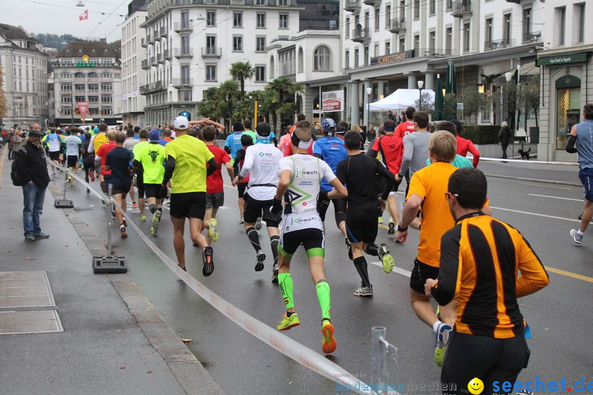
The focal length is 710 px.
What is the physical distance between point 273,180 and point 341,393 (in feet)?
15.5

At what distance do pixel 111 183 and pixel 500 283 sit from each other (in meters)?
10.4

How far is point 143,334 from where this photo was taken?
5979 mm

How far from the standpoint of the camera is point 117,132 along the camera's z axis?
1261 centimetres

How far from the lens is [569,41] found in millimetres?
30420

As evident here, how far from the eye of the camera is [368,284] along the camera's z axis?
7470 mm

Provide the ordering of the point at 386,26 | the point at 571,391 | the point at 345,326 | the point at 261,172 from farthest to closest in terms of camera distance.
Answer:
1. the point at 386,26
2. the point at 261,172
3. the point at 345,326
4. the point at 571,391

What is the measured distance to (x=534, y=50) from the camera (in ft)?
133

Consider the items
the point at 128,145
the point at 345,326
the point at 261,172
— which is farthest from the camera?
the point at 128,145

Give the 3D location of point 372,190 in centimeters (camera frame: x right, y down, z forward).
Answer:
(80, -7, 748)

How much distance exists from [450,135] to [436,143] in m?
0.17

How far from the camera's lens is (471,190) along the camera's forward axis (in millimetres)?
3513

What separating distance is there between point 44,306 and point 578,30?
93.9 ft

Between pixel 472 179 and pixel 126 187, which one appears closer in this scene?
pixel 472 179

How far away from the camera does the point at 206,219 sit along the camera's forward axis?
10.9 metres

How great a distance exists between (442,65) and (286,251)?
1767 inches

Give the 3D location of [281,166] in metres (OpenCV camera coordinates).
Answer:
(-0.13, -0.27, 6.13)

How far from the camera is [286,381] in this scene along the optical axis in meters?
5.00

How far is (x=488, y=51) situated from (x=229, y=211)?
3265 cm

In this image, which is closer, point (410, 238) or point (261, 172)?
point (261, 172)

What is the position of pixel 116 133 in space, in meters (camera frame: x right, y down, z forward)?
(-3.22, -1.15, 12.69)

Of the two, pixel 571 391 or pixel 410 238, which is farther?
pixel 410 238

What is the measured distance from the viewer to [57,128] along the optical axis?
29175 mm
